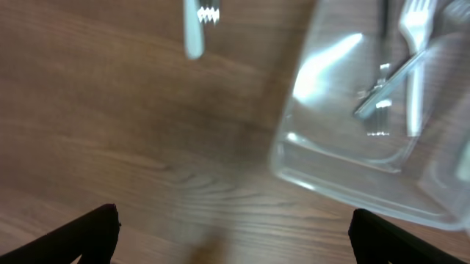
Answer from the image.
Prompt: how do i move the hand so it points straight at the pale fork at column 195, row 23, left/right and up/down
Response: 4.8 centimeters to the left and 6.4 centimeters up.

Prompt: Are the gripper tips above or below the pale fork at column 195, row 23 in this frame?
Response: Below.

